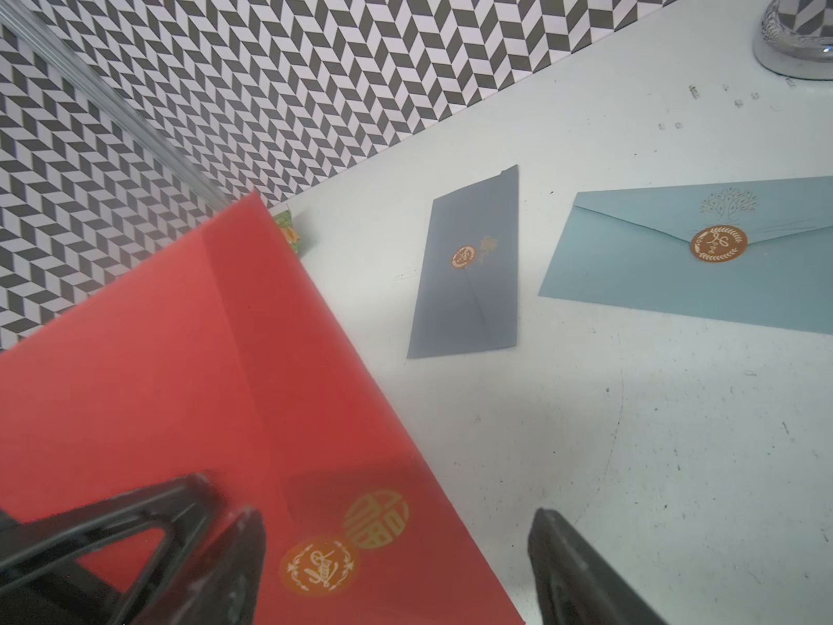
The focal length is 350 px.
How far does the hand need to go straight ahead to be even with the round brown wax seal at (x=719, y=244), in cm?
17.8 centimetres
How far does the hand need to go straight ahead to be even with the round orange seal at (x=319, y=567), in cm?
1.4 centimetres
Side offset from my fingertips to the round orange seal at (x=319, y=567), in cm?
Left 2.1 centimetres
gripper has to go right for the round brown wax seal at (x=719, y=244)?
Yep
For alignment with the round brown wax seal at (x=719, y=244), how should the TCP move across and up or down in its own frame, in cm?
Right 23.5 centimetres, then up 2.8 centimetres
